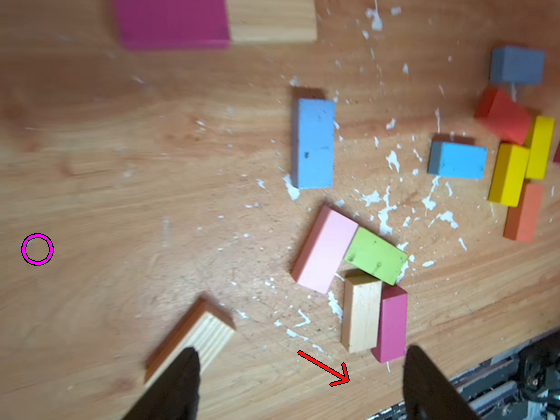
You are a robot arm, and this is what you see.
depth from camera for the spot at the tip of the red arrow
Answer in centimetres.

28.8 centimetres.

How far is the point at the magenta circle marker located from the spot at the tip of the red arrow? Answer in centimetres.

26.1 centimetres.

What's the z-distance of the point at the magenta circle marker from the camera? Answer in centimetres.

18.7 centimetres.

